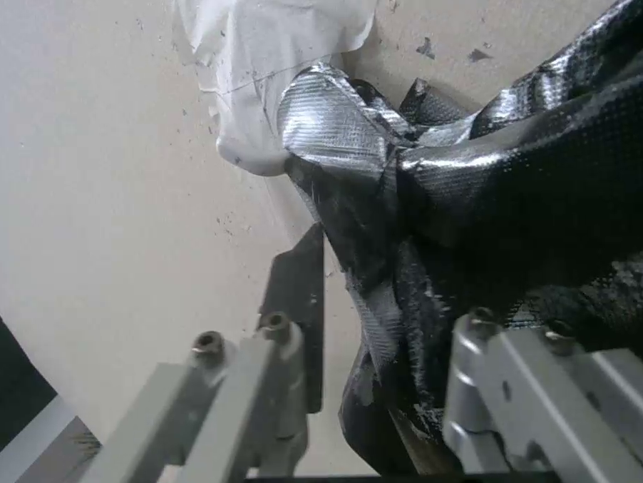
What's the as-the-crow-flies distance from the spot at pixel (587,14) to the spot at pixel (428,329)?
Options: 1.8 inches | 3.5 inches
3.5 inches
What's the as-the-crow-flies distance from the spot at pixel (353,19) to the spot at pixel (197,87)?
Options: 7.9 inches | 4.5 inches
4.5 inches
What's the as-the-crow-flies distance from the spot at pixel (307,51) to the spot at pixel (323,145)?
Options: 2.7 inches | 1.6 inches
1.6 inches
